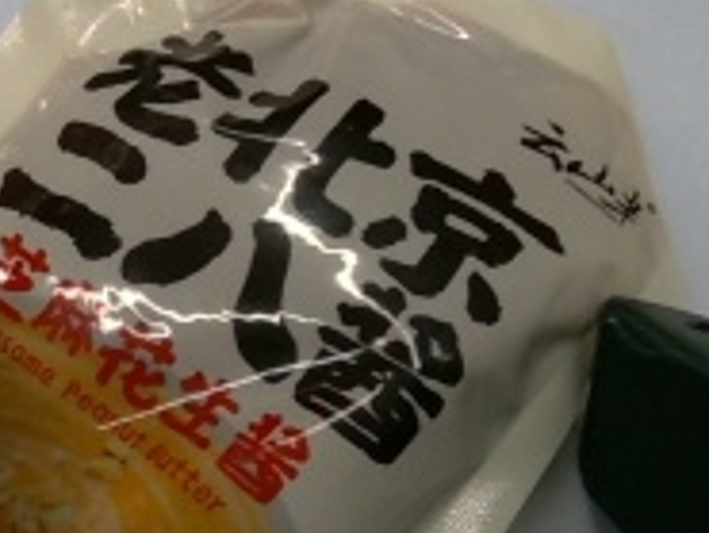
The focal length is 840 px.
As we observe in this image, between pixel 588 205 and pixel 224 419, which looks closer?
pixel 224 419

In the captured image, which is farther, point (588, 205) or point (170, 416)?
point (588, 205)

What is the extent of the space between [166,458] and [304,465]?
0.014m

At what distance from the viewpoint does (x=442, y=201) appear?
0.099m

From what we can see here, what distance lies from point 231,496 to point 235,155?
0.130ft

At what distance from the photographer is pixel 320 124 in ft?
0.334

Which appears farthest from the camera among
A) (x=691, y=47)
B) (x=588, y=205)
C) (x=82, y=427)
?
(x=691, y=47)

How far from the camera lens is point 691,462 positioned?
0.077 m

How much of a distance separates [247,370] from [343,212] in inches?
0.84

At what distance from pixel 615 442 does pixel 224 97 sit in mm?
59

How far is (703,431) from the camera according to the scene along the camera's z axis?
76 mm

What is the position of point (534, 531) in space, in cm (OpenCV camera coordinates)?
(2.1, 3.2, 10.4)

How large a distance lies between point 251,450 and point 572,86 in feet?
0.209

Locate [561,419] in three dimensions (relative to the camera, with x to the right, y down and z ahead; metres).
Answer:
(0.021, 0.016, 0.093)

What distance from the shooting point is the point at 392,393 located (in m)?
0.090

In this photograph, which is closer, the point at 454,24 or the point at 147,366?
the point at 147,366

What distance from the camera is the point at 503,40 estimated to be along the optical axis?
0.380ft

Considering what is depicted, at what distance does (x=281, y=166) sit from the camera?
9.7 cm

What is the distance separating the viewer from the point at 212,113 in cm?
10.2

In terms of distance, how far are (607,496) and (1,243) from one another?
7.1 centimetres

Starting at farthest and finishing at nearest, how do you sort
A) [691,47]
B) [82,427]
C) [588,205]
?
[691,47]
[588,205]
[82,427]

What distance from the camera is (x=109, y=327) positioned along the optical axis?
3.36 inches

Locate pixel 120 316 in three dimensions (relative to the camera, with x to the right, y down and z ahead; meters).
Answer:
(-0.025, 0.005, 0.086)
